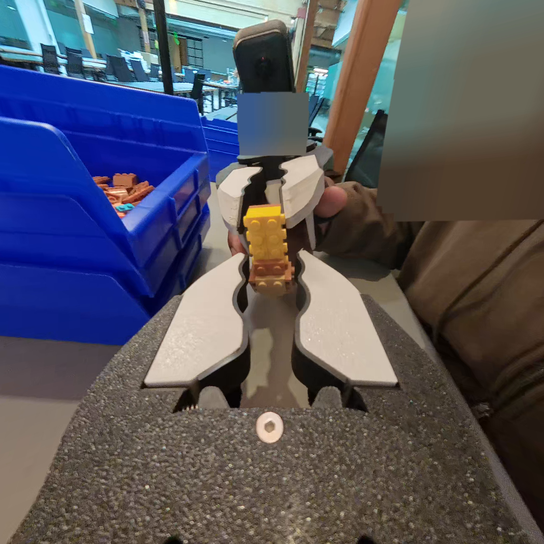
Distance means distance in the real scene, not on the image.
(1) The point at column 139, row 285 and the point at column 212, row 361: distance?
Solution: Around 0.114 metres.
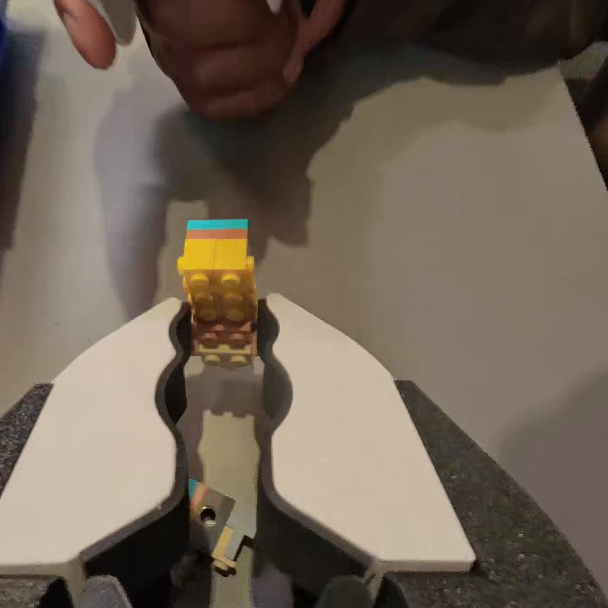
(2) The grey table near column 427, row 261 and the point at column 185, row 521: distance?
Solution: Around 0.177 metres.
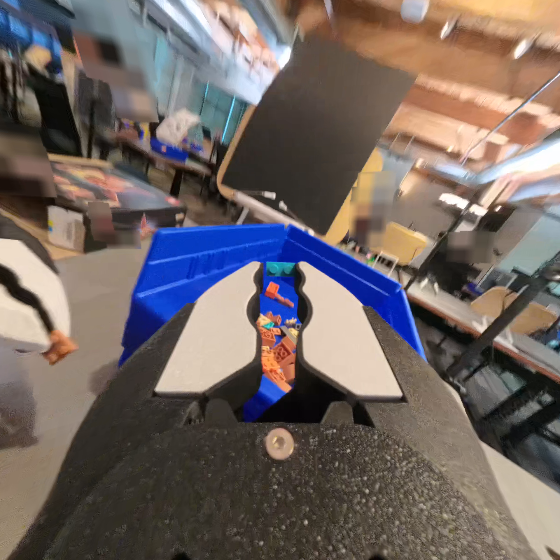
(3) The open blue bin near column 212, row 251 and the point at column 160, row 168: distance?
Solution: Around 5.373 metres.
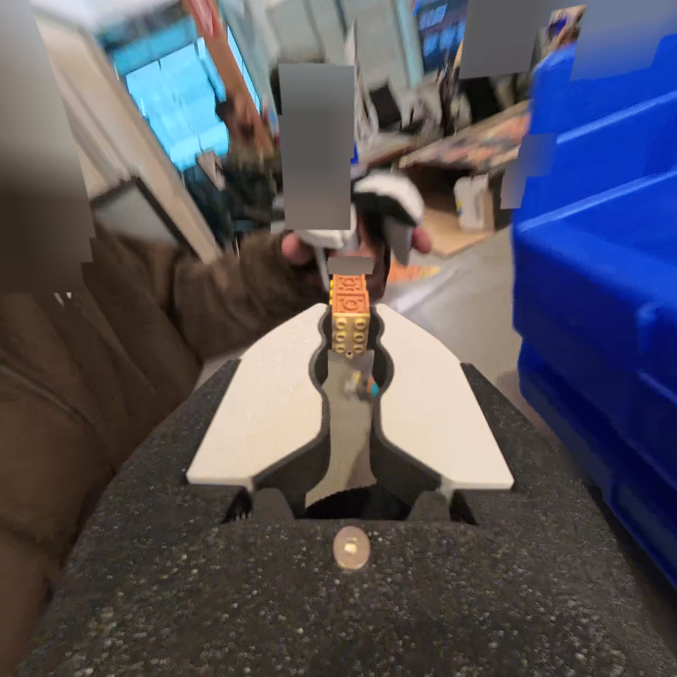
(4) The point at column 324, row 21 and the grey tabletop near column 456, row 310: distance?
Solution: Around 6.354 metres.
